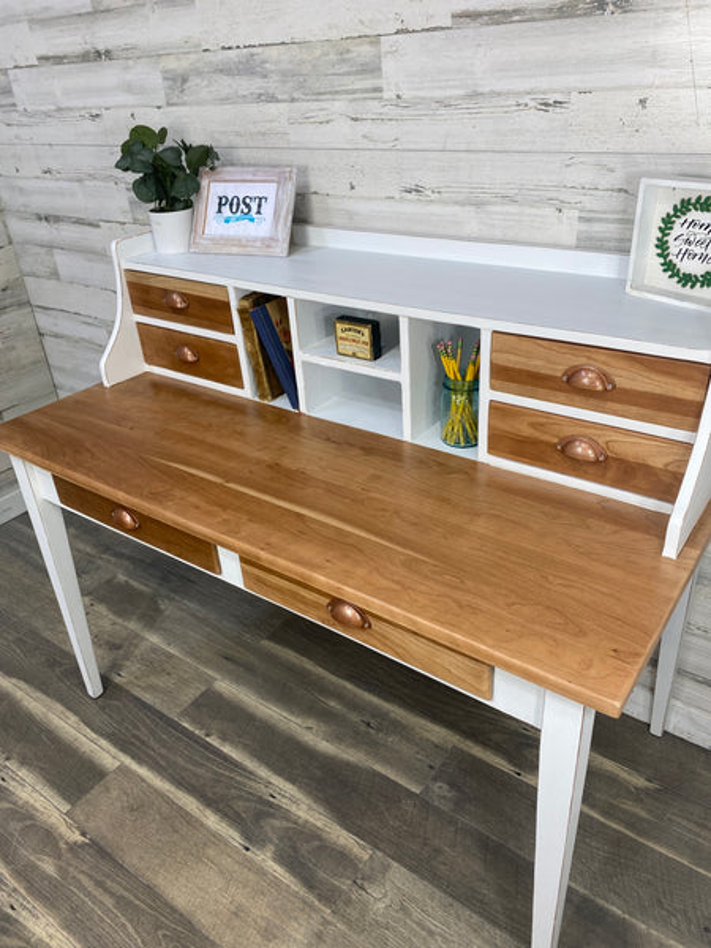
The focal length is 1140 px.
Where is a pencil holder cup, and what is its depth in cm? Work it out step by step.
Position in the image: (460, 413)
Edge pixels: (458, 379), (460, 446)
Apparent span = √((460 − 458)² + (446 − 379)²) = 67 px
Real span ≈ 12.6 cm
Distance from the camera = focal length × real span / apparent span = 1140 × 12.6 / 67 = 214.4 cm
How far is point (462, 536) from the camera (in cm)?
191.8
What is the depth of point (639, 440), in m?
1.912
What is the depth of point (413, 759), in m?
2.471
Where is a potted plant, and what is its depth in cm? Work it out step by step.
Position in the image: (166, 182)
Edge pixels: (152, 128), (182, 252)
Apparent span = √((182 − 152)² + (252 − 128)²) = 128 px
Real span ≈ 27.9 cm
Distance from the camera = focal length × real span / apparent span = 1140 × 27.9 / 128 = 248.5 cm
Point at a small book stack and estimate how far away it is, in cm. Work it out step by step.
Position in the image: (269, 345)
Edge pixels: (256, 293), (291, 406)
Apparent span = √((291 − 256)² + (406 − 293)²) = 118 px
Real span ≈ 24.6 cm
Distance from the camera = focal length × real span / apparent span = 1140 × 24.6 / 118 = 237.7 cm
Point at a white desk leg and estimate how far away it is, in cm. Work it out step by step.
Position in the image: (59, 572)
Edge pixels: (18, 458), (97, 695)
Apparent span = √((97 − 18)² + (695 − 458)²) = 250 px
Real span ≈ 54.8 cm
Distance from the camera = focal length × real span / apparent span = 1140 × 54.8 / 250 = 249.9 cm
